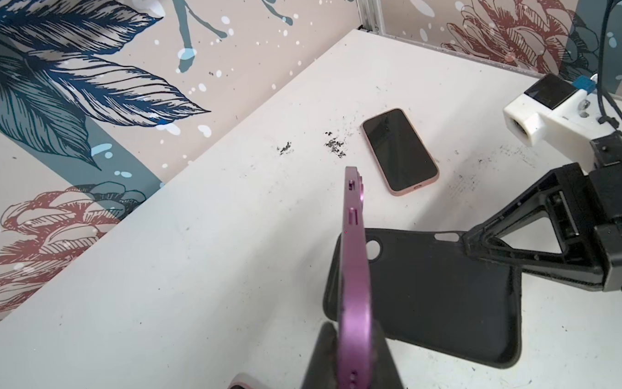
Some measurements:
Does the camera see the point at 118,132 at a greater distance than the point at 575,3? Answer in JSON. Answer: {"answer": true}
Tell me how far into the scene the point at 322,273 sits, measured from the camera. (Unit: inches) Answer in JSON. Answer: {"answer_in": 15.7}
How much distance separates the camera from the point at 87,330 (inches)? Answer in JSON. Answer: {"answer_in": 18.7}
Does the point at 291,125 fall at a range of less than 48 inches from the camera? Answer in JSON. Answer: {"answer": true}
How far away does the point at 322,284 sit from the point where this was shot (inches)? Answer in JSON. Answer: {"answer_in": 15.4}
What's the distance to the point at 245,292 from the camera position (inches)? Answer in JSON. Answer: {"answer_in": 16.6}
